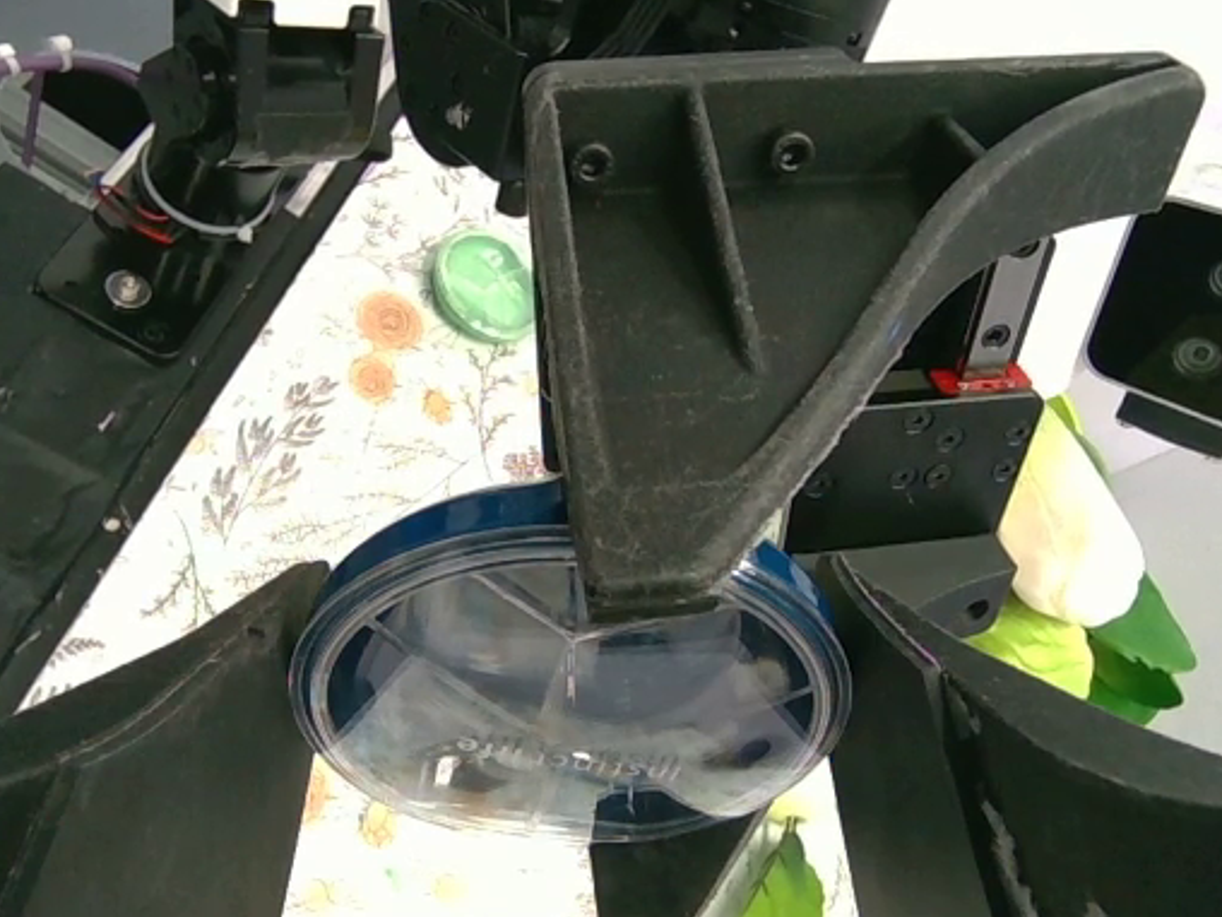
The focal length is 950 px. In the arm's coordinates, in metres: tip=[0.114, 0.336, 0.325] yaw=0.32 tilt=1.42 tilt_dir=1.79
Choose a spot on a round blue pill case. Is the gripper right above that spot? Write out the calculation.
Round blue pill case: pixel (441, 720)
Going straight down, the gripper lands at: (576, 587)
Error right in the picture ≈ -0.022 m
Error up in the picture ≈ -0.025 m
Picture right, in the arm's axes = (cos(yaw), sin(yaw)) = (cos(0.32), sin(0.32)) = (0.949, 0.315)
Picture up, in the arm's axes = (-sin(yaw), cos(yaw)) = (-0.315, 0.949)
Move = error right * picture right + error up * picture up = -0.022 * (0.949, 0.315) + (-0.025) * (-0.315, 0.949) = (-0.013, -0.031) m
New position = tip + move = (0.114, 0.336) + (-0.013, -0.031) = (0.101, 0.305) m
Length of the move = sqrt((-0.013)^2 + (-0.031)^2) = 0.034 m
Lined up (within 0.02 m)? 0.034 >= 0.02, so no
